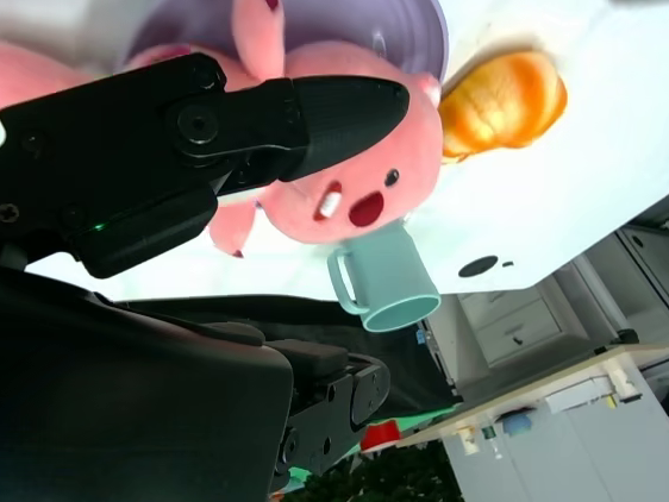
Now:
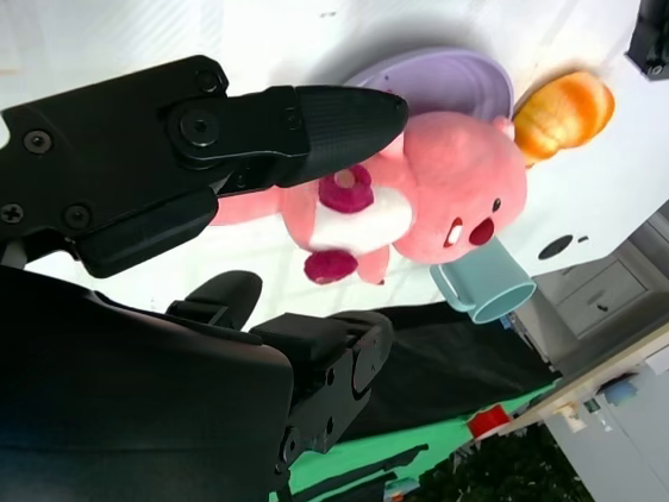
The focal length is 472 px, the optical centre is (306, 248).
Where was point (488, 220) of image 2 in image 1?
[377, 195]
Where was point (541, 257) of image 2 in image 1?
[461, 274]
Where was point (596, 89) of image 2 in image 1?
[550, 76]
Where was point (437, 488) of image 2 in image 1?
[330, 487]
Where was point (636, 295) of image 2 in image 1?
[550, 334]
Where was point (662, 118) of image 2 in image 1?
[612, 145]
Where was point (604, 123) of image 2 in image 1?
[551, 120]
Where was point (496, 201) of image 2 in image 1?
[393, 173]
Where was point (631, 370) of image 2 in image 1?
[531, 405]
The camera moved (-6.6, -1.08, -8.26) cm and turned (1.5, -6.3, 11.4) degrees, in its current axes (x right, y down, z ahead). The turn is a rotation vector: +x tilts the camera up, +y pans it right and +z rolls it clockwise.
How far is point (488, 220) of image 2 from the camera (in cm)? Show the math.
In image 1: (377, 195)
Lens distortion: small
With the camera's turn undone = (377, 195) rotated by (-1.5, 6.3, -11.4) degrees = (420, 188)
Disparity in x = 420 - 488 = -68 px
Pixels from centre = 420 - 306 = 114 px
Depth = (focal length * move right - pixels from centre * move ahead) / disparity = (472 * (-6.6) - 114 * (-8.26)) / (-68) = (-3115.2 - (-941.64)) / (-68) = -2173.56 / (-68) = 32.0 cm
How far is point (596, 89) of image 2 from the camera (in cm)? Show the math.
In image 1: (550, 76)
Lens distortion: small
With the camera's turn undone = (550, 76) rotated by (-1.5, 6.3, -11.4) degrees = (576, 28)
Disparity in y = 28 - 89 = -61 px
Pixels from centre = 28 - 248 = -220 px
Depth = (focal length * move down - pixels from centre * move ahead) / disparity = (472 * (-1.08) - (-220) * (-8.26)) / (-61) = (-509.76 - 1817.2) / (-61) = -2326.96 / (-61) = 38.1 cm
